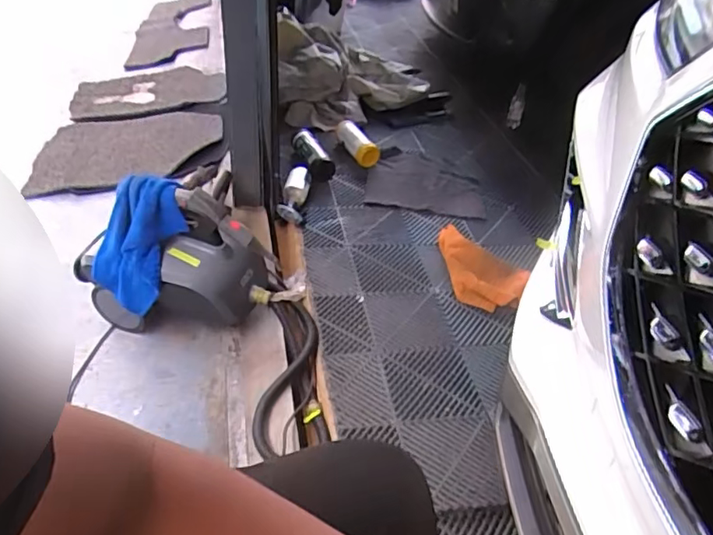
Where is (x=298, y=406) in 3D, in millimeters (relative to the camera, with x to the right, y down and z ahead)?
(-123, 294, 1197)

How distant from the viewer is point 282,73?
2.065 m

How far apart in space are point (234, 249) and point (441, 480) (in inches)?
25.40

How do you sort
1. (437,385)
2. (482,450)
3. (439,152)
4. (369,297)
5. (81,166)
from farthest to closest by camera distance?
1. (439,152)
2. (81,166)
3. (369,297)
4. (437,385)
5. (482,450)

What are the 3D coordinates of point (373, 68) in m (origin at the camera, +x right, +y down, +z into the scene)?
(0.067, -0.801, 2.280)

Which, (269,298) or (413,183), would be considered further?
(413,183)

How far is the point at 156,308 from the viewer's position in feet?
4.460

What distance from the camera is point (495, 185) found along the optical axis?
193.5 centimetres

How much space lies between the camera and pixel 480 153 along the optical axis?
6.782ft

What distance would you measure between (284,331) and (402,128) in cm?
113.7

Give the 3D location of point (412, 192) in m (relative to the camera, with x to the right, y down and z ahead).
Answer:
(0.181, -0.244, 1.842)

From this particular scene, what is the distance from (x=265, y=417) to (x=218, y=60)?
181.2cm

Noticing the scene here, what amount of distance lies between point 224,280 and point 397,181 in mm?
825

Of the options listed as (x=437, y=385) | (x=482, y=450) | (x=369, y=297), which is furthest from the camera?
(x=369, y=297)

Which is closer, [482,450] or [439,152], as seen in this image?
[482,450]

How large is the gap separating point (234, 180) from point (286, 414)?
0.798 metres

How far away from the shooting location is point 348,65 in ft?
7.284

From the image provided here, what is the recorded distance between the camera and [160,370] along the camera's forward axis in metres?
1.274

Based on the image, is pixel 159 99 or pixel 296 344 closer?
pixel 296 344

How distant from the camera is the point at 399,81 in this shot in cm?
231.4

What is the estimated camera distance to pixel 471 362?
1.323 m

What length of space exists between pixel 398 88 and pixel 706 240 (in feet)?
6.411

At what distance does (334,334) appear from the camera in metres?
1.348
